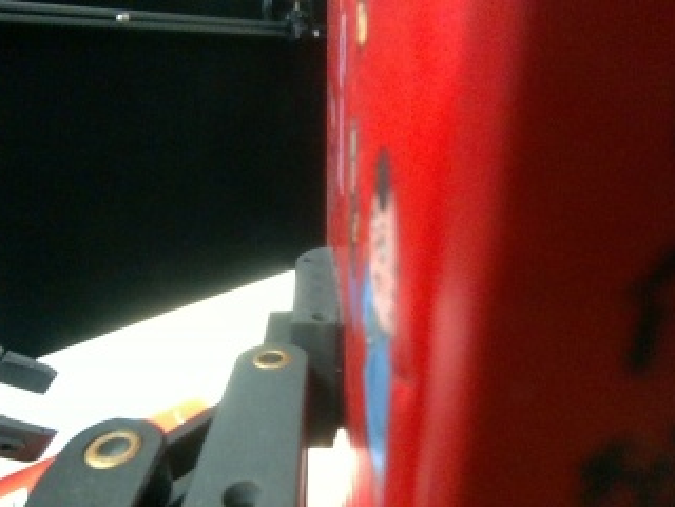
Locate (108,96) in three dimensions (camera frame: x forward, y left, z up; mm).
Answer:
(1098, 563, 387)

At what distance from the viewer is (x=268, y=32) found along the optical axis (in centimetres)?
134.3

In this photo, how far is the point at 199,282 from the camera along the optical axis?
4.595 ft

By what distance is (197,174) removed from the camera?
131.0 centimetres

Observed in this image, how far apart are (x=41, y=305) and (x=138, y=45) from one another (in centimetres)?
68.9

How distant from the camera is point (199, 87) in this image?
4.112 ft

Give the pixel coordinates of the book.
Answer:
[547, 254]

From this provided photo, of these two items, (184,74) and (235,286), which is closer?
(184,74)

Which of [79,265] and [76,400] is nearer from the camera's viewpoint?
[76,400]

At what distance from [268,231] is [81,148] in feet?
2.06

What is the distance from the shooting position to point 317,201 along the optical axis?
1.65 meters

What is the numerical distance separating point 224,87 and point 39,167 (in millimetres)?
537

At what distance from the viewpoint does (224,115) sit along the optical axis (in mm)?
1325

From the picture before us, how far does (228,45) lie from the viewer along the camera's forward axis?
1.28 meters

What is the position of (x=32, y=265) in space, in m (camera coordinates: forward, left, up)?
(1.067, 0.735, -0.028)

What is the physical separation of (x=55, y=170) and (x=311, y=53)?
0.84 m

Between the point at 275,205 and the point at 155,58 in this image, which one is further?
the point at 275,205

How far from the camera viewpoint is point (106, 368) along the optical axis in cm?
42.2
